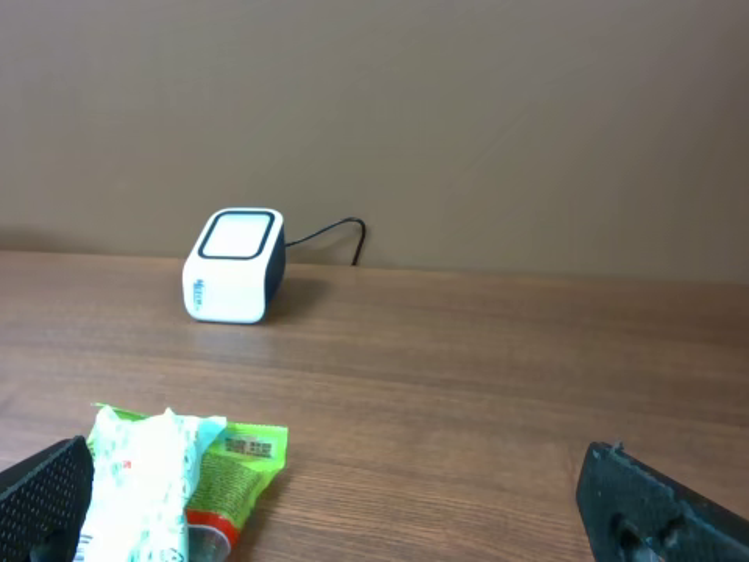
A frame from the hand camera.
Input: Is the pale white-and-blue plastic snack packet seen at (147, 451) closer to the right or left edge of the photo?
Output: left
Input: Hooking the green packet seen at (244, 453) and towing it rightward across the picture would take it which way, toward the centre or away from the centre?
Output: toward the centre
